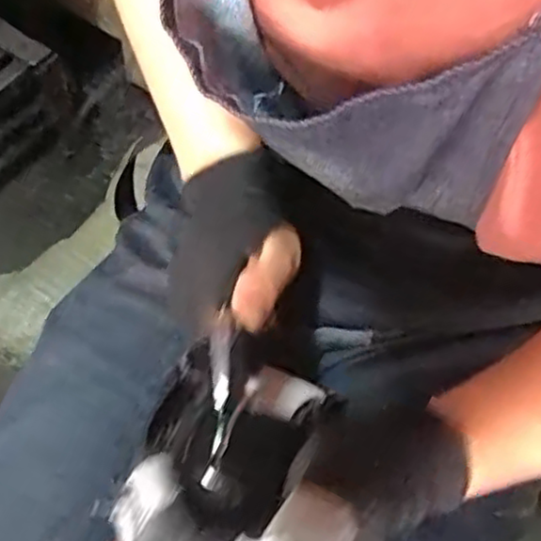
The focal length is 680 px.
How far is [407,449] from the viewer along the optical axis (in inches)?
11.94

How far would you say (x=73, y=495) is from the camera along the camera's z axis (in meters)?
0.372

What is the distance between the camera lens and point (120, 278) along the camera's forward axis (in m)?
0.446

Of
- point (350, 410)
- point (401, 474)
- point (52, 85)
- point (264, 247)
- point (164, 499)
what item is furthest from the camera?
point (52, 85)

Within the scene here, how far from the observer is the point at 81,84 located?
133.3 centimetres

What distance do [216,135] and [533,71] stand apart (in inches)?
7.70

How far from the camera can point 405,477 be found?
0.965 feet

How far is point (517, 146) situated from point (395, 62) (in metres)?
0.062

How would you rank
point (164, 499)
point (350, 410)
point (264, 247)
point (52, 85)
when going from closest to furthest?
point (164, 499)
point (264, 247)
point (350, 410)
point (52, 85)

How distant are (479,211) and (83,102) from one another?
112.1cm

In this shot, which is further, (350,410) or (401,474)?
(350,410)

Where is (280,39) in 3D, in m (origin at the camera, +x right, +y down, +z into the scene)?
(0.002, -0.103, 0.328)

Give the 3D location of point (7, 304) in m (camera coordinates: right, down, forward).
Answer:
(-0.253, 0.033, 0.624)

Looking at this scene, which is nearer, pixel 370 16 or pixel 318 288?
pixel 370 16

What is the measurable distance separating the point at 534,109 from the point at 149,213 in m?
0.275

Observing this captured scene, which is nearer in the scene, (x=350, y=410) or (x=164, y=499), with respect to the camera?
(x=164, y=499)

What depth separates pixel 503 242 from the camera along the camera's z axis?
1.233 ft

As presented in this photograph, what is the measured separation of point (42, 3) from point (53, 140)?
24.8 cm

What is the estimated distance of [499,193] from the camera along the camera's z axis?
34.0 cm

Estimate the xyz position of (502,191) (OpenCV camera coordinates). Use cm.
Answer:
(10.4, -3.4, 33.8)

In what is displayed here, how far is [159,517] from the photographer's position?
25.4 cm

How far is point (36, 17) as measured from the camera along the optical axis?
129.2 centimetres

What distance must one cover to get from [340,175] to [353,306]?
14.7 centimetres
